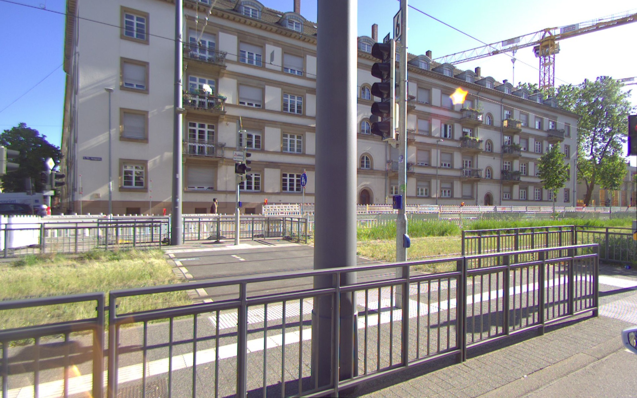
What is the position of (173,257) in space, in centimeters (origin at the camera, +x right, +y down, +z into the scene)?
(-396, 146, 880)

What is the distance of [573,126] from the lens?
168ft

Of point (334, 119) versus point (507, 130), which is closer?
point (334, 119)

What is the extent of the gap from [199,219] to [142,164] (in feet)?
39.5

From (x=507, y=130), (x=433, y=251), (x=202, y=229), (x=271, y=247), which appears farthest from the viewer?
(x=507, y=130)

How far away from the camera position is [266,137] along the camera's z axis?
25.9 meters

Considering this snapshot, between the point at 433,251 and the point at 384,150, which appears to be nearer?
the point at 433,251

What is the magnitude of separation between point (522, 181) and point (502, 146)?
6.26m

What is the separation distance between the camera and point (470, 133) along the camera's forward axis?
127 ft

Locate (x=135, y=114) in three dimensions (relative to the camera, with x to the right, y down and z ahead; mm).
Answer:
(-12302, -5548, 21659)

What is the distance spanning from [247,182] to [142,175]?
30.7 ft

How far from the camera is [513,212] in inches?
935

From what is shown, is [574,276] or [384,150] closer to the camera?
[574,276]

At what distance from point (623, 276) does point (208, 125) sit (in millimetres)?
23941

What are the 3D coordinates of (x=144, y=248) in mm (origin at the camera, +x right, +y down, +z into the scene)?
(-5193, 1328, 9603)

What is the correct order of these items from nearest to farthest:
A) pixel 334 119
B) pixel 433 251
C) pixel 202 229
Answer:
pixel 334 119, pixel 433 251, pixel 202 229

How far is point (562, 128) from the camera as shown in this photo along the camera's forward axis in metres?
49.7

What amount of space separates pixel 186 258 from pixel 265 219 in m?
5.62

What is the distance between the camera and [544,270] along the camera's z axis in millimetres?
7299

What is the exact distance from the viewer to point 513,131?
42.4m

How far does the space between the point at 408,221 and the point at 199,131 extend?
16.1 metres

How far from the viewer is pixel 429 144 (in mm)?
35100

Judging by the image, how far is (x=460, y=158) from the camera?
37748mm
